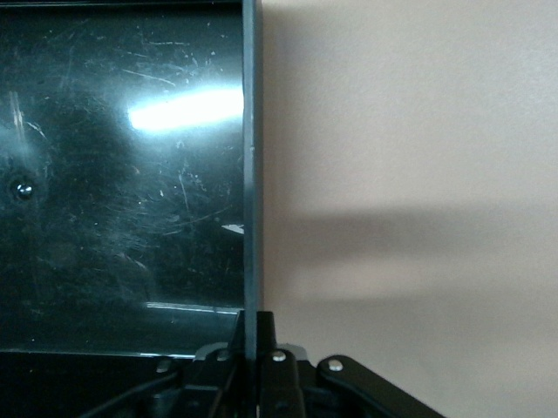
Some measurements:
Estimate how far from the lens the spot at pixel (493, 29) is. 7.2in
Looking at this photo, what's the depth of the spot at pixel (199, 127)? 7.3in
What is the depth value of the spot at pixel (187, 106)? 7.3in
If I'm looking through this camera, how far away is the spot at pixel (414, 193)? 7.7in
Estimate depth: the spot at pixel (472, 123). 7.5in
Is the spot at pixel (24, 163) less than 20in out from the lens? yes
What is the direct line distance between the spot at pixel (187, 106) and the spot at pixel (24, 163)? 4.1in
